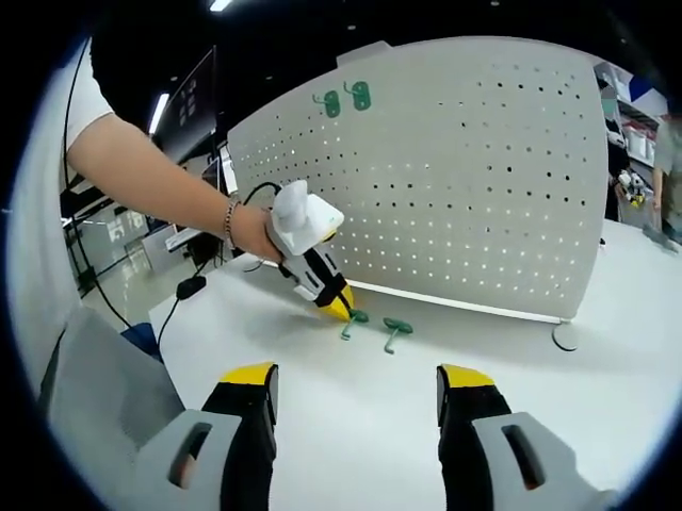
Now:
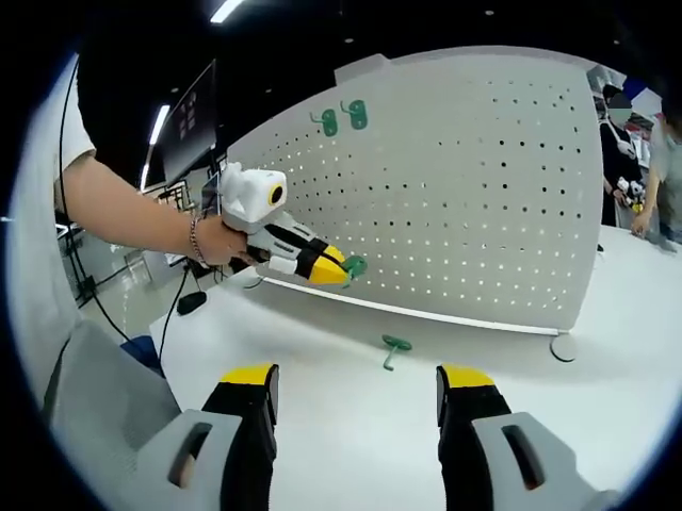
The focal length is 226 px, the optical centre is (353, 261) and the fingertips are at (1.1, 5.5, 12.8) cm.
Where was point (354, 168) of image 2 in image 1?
[356, 149]
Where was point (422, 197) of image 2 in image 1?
[426, 178]
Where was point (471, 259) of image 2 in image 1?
[474, 242]
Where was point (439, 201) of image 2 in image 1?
[443, 183]
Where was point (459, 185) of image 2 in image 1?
[464, 167]
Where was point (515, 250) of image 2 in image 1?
[518, 235]
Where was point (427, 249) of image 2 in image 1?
[430, 231]
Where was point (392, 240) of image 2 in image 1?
[395, 221]
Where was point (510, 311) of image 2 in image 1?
[513, 297]
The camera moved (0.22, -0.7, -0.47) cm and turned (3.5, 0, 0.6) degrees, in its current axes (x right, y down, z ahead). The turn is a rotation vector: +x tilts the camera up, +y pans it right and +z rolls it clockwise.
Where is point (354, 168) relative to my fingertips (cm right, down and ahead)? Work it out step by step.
In image 1: (356, 149)
Lens distortion: small
Corrected for the turn = (356, 149) rotated by (-3.5, 0, -0.6) degrees = (355, 166)
Disparity in y = 166 - 168 = -2 px, too small to triangulate
Estimated depth ≈ 30.9 cm
Right of the camera ≈ 0.2 cm
Down from the camera ≈ -13.5 cm
Offset = (right, down, depth) - fingertips = (0.2, -13.5, 30.9) - (1.1, 5.5, 12.8) = (-0.9, -19.0, 18.1) cm
Between the fingers? no
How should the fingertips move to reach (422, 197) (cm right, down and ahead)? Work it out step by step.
In image 1: (426, 178)
Lens distortion: small
Corrected for the turn = (426, 178) rotated by (-3.5, 0, -0.6) degrees = (424, 193)
Disparity in y = 193 - 197 = -4 px, too small to triangulate
Estimated depth ≈ 27.3 cm
Right of the camera ≈ 8.9 cm
Down from the camera ≈ -8.3 cm
Offset = (right, down, depth) - fingertips = (8.9, -8.3, 27.3) - (1.1, 5.5, 12.8) = (7.8, -13.8, 14.5) cm
Between the fingers? no
